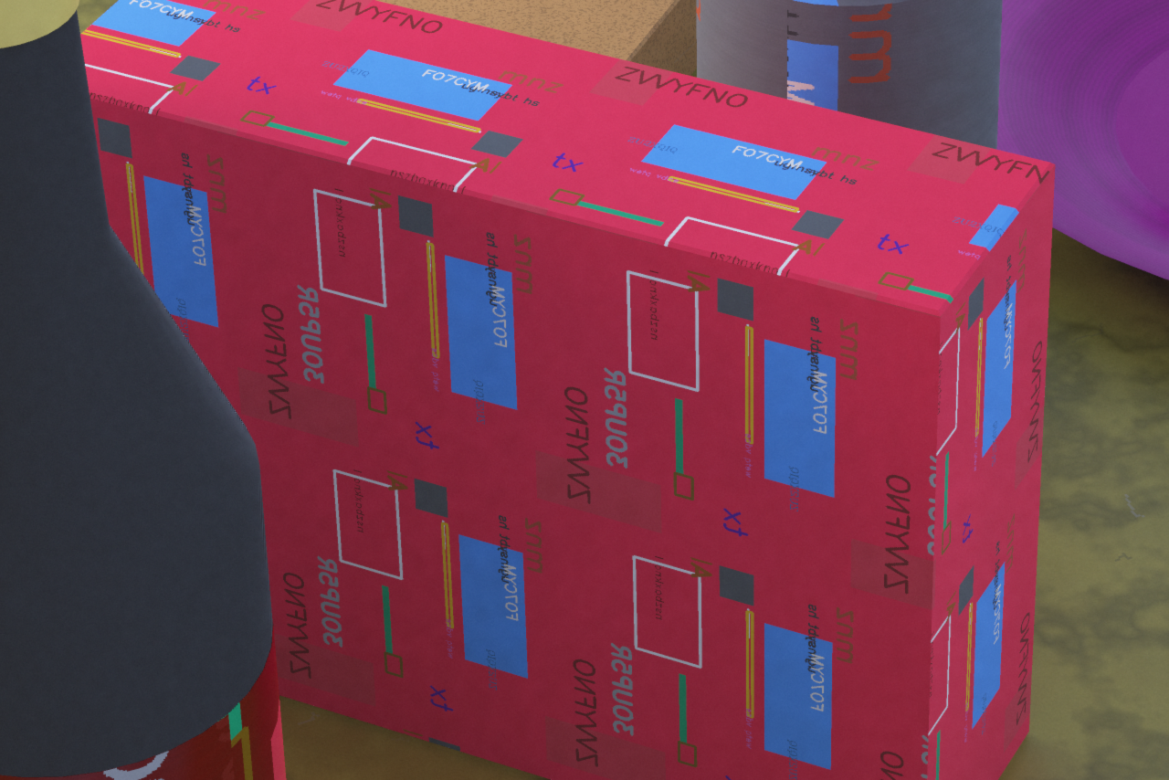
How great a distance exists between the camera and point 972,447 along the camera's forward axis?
2.987 feet

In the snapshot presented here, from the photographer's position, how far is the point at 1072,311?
3.743 ft

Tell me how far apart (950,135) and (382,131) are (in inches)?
7.30

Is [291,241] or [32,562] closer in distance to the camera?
[32,562]

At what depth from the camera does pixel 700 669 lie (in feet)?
3.127

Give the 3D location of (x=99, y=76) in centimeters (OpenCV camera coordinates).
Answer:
(-10.5, -6.8, 95.0)

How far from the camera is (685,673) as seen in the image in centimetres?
95.6

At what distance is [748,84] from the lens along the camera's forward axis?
3.459 ft

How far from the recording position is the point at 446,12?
121.3 centimetres

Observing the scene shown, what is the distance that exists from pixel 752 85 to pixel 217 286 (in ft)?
0.530

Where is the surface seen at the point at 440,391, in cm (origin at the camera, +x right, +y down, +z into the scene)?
(-3.1, 0.0, 94.4)

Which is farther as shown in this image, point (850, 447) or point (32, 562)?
point (850, 447)

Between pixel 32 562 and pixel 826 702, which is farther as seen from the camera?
pixel 826 702

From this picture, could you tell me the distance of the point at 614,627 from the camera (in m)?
0.958

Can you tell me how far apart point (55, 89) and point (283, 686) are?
12.62 inches

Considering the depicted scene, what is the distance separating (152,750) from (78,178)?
0.106 metres

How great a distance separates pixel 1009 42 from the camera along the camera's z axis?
122.1cm
